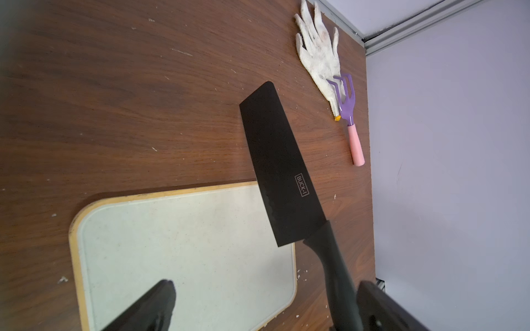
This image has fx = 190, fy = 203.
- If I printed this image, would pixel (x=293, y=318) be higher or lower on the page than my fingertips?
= lower
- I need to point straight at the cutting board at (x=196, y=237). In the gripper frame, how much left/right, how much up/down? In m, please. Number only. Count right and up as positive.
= [-0.078, -0.062]
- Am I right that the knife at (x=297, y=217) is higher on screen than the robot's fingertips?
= yes
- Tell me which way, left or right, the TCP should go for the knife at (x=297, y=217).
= right
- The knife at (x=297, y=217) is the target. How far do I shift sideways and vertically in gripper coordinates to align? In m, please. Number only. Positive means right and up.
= [0.033, -0.035]
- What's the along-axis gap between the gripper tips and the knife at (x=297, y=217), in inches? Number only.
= 3.7
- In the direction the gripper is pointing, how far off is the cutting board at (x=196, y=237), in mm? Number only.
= 96
